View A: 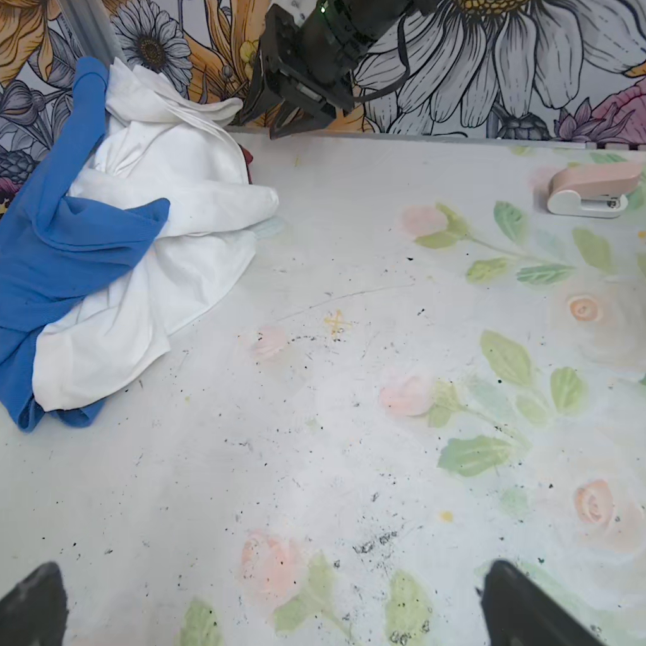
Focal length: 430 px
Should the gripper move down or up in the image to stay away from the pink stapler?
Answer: down
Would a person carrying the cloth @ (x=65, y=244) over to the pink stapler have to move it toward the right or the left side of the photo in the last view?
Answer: right
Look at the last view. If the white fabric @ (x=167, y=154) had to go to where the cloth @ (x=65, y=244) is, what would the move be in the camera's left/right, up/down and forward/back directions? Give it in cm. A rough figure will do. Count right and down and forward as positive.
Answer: -9, 8, -2
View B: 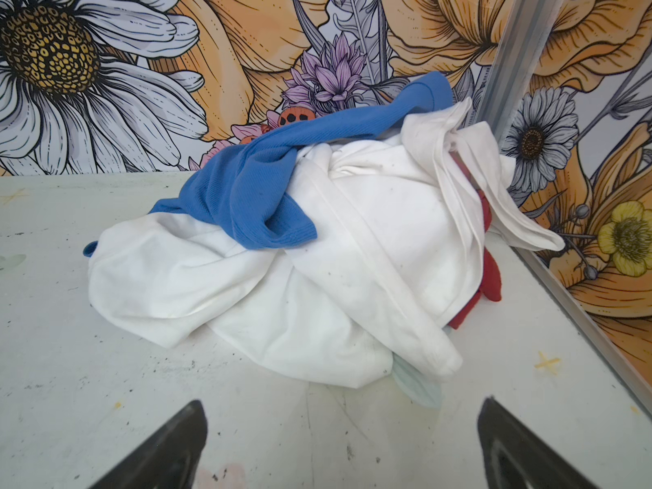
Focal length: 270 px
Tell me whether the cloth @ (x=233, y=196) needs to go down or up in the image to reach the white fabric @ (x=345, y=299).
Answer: down
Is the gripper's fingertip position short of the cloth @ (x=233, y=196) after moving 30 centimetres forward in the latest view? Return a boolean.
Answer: false
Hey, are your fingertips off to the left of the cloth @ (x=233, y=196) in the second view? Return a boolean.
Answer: false
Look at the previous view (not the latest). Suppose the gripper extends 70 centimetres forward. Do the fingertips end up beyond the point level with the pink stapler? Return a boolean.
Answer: true
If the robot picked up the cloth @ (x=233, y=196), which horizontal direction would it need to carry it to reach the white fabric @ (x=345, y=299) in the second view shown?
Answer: right
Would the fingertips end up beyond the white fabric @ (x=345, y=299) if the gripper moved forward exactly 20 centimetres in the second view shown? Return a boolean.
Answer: true
